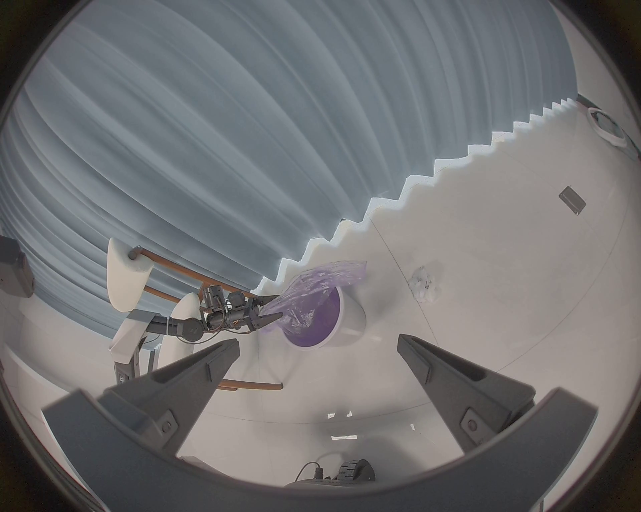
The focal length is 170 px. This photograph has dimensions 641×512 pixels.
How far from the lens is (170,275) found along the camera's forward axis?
769 mm

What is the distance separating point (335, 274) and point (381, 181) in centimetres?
45.6

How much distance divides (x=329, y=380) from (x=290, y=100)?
0.934 m

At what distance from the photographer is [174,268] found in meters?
0.527

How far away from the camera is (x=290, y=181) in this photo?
0.606m

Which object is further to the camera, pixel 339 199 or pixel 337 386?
pixel 339 199

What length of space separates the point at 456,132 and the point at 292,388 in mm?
1267

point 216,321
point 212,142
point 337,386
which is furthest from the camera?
point 337,386

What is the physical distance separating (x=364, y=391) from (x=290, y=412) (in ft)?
1.130

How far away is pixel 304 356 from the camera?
25.91 inches

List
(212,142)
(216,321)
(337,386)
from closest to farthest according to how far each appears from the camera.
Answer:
1. (216,321)
2. (212,142)
3. (337,386)

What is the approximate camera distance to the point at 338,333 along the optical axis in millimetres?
418

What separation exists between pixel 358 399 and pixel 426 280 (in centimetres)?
45.0

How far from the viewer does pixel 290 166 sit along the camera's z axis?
1.944ft

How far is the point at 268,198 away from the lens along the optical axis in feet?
2.238

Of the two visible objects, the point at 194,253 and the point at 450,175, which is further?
the point at 194,253

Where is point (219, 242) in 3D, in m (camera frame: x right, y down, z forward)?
(-0.450, -0.065, 0.707)

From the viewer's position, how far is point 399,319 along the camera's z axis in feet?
1.730

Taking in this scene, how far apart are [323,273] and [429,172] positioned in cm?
64.6

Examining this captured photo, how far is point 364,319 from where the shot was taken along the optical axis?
0.580m

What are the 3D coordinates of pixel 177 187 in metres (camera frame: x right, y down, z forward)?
(-0.586, -0.285, 0.553)

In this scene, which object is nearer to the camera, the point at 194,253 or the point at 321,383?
the point at 321,383

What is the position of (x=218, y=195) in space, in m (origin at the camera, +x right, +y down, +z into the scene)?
(-0.375, -0.228, 0.564)
